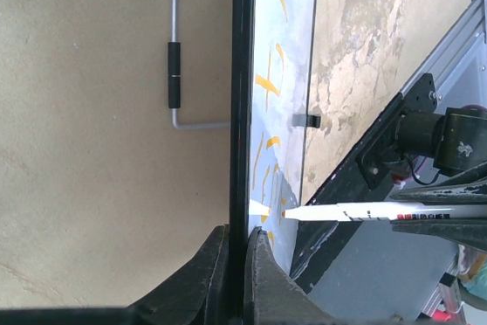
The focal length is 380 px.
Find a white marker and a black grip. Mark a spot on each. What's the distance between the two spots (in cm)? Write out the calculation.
White marker: at (347, 211), depth ≈ 20.0 cm
Black grip: at (173, 47), depth ≈ 30.7 cm
Difference in the image plane ≈ 17.1 cm
Depth difference = 30.7 - 20.0 = 10.7 cm
Total distance = √(difference in the image plane² + depth difference²) = √(17.1² + 10.7²) = 20.2 cm
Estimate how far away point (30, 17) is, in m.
0.240
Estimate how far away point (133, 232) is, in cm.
32.8
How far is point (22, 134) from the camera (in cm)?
25.4
